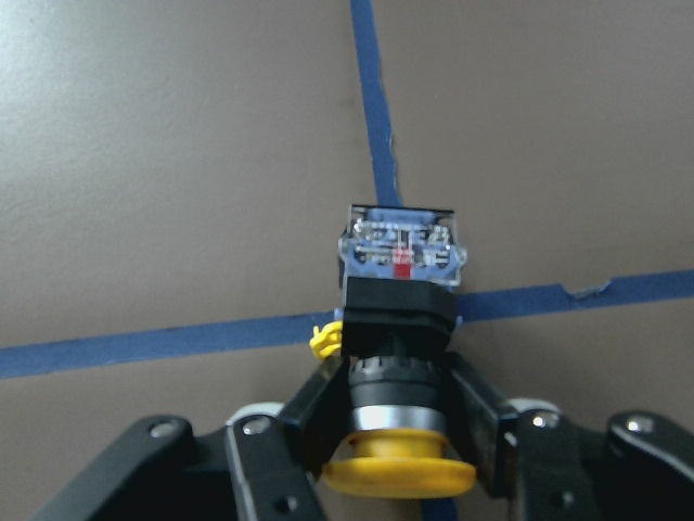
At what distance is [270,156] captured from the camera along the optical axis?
20.1 centimetres

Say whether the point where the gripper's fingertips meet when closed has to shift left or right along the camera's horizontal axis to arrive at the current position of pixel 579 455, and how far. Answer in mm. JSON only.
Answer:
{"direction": "right", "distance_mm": 34}

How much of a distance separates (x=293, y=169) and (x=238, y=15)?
0.09 meters

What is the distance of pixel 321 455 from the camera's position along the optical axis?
119 millimetres

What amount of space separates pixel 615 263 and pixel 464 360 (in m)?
0.08

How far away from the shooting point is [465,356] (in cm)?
16.8

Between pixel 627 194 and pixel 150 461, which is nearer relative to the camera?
pixel 150 461

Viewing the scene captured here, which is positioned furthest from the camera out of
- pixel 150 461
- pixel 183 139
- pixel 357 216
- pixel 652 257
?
pixel 183 139

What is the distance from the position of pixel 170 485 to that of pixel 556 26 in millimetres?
238

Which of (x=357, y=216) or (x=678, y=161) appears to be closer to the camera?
(x=357, y=216)

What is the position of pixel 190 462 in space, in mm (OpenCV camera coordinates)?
(-32, 40, 99)

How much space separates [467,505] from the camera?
14.9 cm

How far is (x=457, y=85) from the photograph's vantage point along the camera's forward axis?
21.6cm

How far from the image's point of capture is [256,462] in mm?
95

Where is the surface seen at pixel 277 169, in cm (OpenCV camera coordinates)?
(-3.1, -3.5, 19.8)

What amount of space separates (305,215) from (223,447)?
0.335ft

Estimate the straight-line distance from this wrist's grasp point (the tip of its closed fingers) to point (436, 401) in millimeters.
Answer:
29

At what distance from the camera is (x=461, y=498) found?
15.0 centimetres

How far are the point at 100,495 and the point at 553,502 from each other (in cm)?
7.5

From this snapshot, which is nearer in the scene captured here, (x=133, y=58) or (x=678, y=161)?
(x=678, y=161)

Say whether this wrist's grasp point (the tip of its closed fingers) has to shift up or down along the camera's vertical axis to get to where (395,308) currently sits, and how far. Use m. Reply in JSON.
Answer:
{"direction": "up", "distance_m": 0.025}

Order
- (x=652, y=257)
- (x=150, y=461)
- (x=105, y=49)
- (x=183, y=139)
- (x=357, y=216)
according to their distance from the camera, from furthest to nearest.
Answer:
(x=105, y=49), (x=183, y=139), (x=652, y=257), (x=357, y=216), (x=150, y=461)

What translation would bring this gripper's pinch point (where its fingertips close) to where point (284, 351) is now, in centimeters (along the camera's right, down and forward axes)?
(-3.5, -0.8, 0.9)

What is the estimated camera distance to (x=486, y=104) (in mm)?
212

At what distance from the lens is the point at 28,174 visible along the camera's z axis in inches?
7.77

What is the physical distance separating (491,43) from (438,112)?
0.05 m

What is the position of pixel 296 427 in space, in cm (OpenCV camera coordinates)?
(-1.3, 3.6, 11.0)
